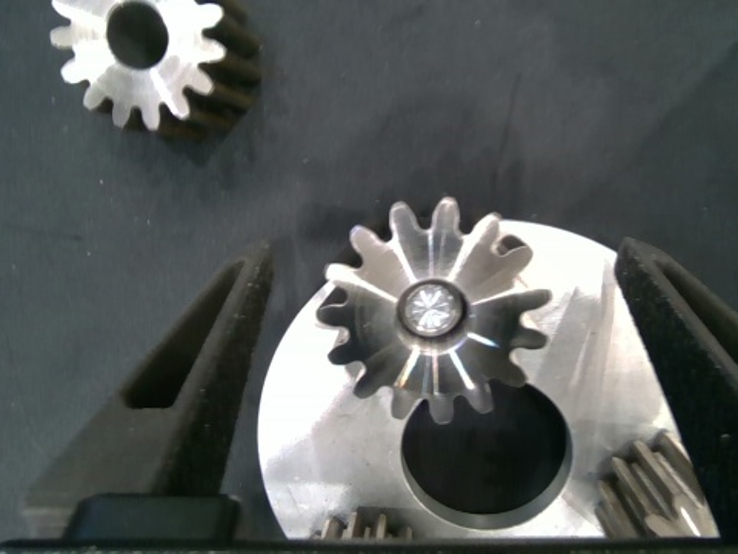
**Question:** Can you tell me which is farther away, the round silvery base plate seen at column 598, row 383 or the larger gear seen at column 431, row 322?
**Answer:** the round silvery base plate

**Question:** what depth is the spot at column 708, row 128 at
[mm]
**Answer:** ~130 mm

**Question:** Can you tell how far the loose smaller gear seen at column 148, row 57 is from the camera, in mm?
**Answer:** ~123 mm

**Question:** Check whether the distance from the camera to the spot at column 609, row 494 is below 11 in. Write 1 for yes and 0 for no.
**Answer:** 1

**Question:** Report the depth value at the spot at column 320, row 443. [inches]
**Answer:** ~5.9 in

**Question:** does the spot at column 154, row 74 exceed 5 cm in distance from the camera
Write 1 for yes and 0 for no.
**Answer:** 1

